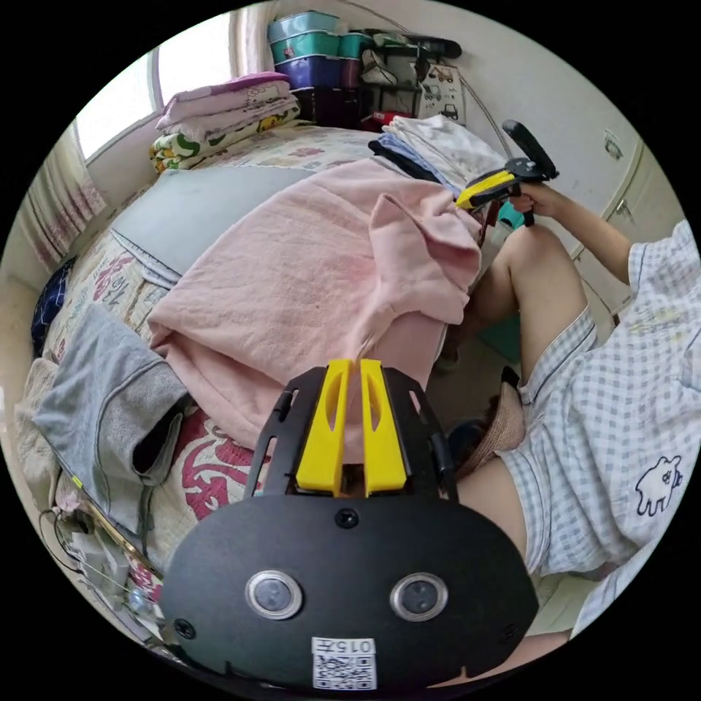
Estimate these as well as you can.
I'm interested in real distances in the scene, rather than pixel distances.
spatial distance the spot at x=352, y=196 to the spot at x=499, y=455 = 0.736 meters.
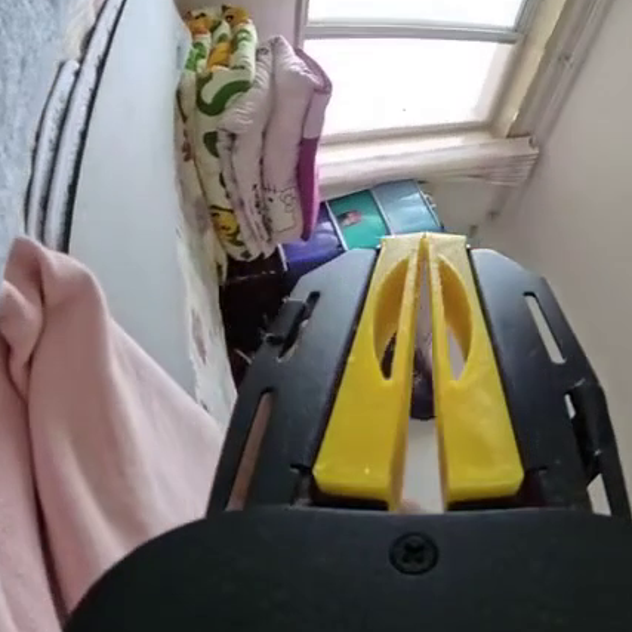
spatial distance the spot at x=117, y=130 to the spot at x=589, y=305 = 4.120 meters.
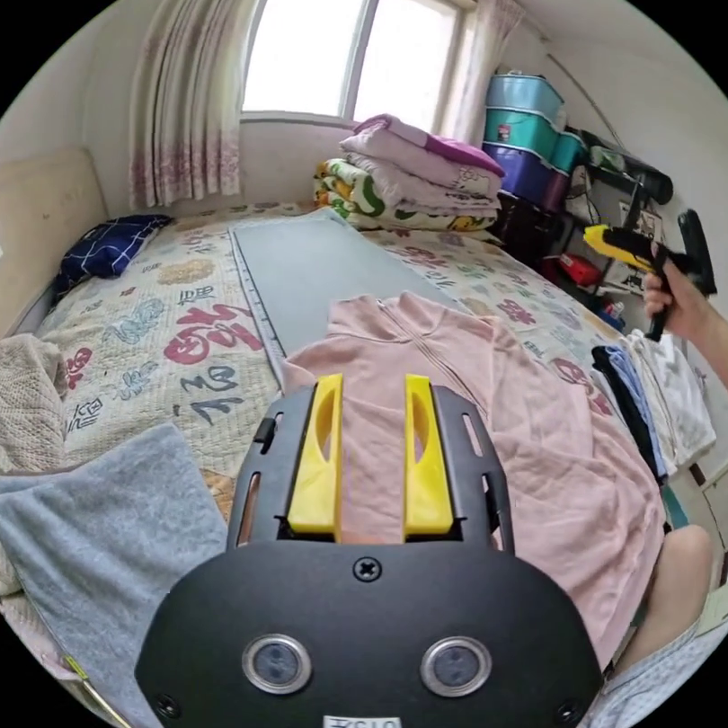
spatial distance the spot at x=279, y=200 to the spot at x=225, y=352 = 1.840 meters.
